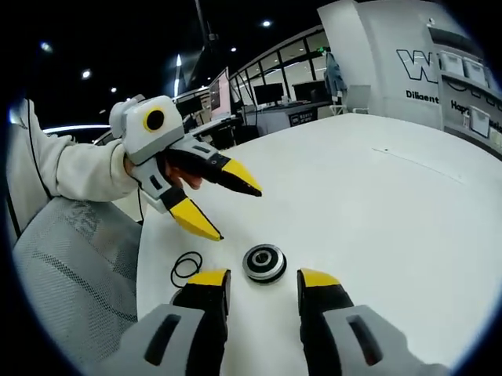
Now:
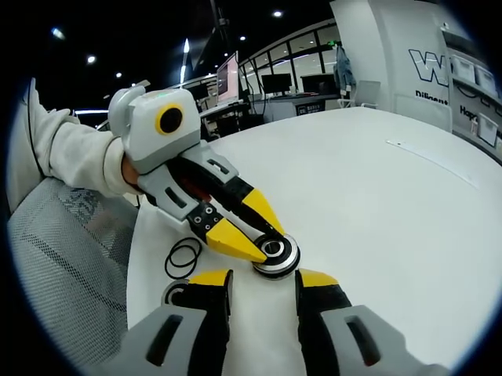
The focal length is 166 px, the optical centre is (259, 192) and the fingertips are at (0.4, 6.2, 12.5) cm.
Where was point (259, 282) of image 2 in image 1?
[252, 287]
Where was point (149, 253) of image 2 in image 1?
[155, 264]
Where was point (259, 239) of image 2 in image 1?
[250, 250]
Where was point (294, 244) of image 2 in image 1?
[280, 254]
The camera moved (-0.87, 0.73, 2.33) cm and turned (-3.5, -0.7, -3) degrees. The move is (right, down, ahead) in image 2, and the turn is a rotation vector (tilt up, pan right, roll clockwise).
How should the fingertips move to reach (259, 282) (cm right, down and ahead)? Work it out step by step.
Match in image 1: (252, 287)
Lens distortion: too large to triangulate
Depth ≈ 12.6 cm
Right of the camera ≈ 0.0 cm
Down from the camera ≈ 7.7 cm
From the fingertips = (right, down, depth) − fingertips = (0.0, 7.7, 12.6) − (0.4, 6.2, 12.5) = (-0.4, 1.5, 0.1) cm
Between the fingers? maybe
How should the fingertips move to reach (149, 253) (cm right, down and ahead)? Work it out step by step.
Match in image 1: (155, 264)
Lens distortion: too large to triangulate
Depth ≈ 17.2 cm
Right of the camera ≈ -14.5 cm
Down from the camera ≈ 8.0 cm
From the fingertips = (right, down, depth) − fingertips = (-14.5, 8.0, 17.2) − (0.4, 6.2, 12.5) = (-14.9, 1.8, 4.7) cm
Between the fingers? no
